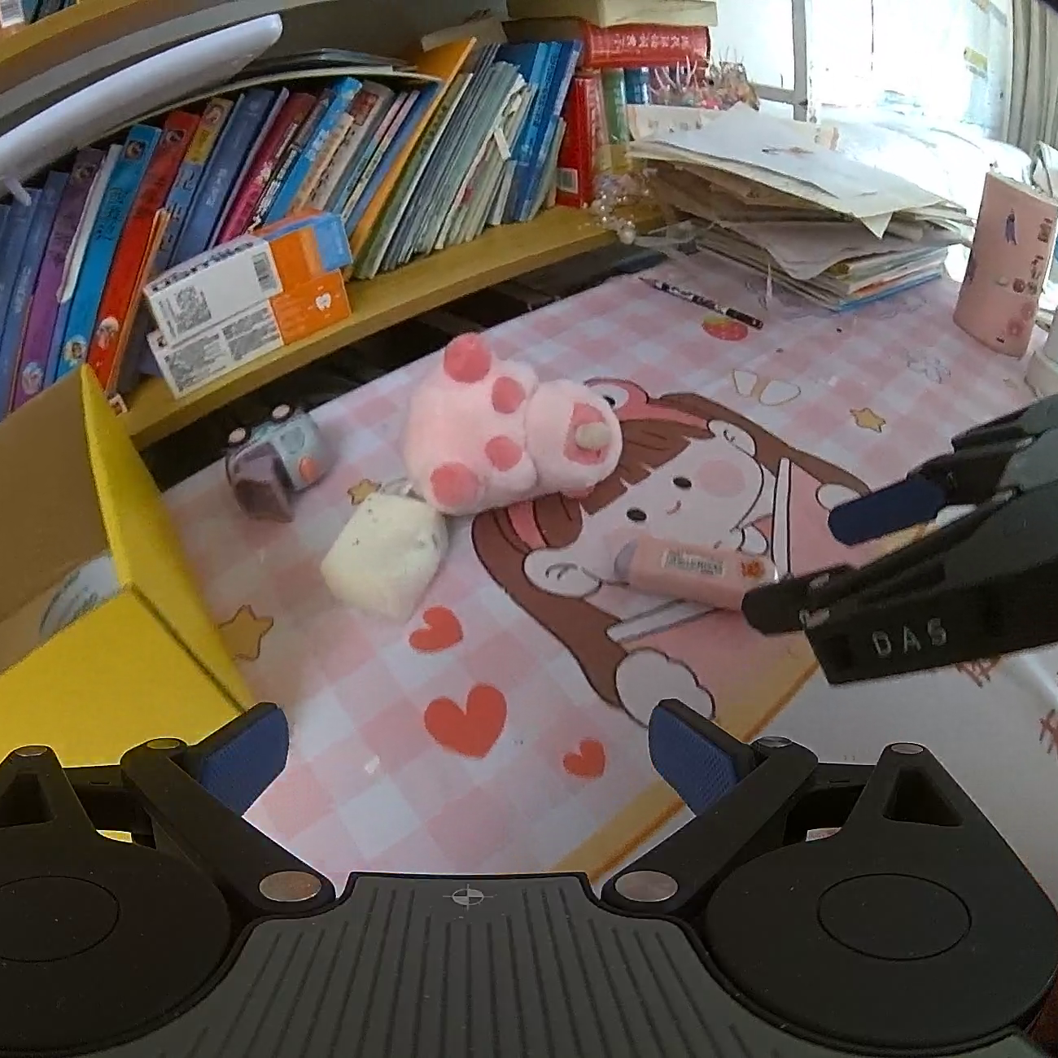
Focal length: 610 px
### Quick check: width of the white speckled block?
4.9 cm.

### Width across the pink plush toy at <510, 431>, please.
9.8 cm.

### Hey, which is nearer the camera, the pink tube or the grey cube toy at <278, 467>?
The pink tube.

### I'm trying to tell which is farther from the camera, the yellow cardboard box or the pink plush toy at <510, 431>.
The pink plush toy.

